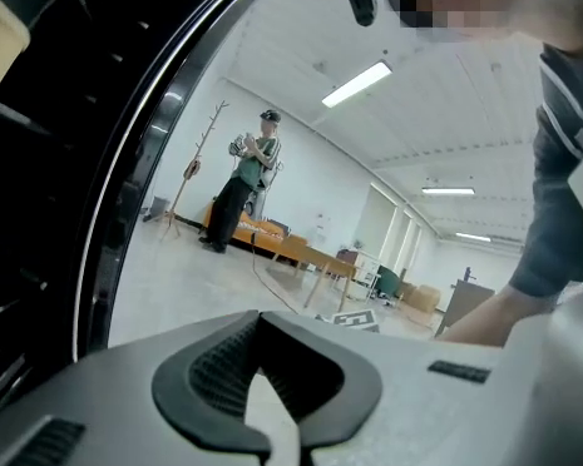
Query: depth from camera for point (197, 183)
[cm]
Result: 287.9
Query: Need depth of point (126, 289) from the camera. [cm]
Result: 58.8
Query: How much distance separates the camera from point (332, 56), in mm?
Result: 1983
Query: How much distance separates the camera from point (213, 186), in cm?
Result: 301.8
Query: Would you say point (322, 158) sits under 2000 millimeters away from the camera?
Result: nope
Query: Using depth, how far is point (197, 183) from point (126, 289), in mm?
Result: 2700
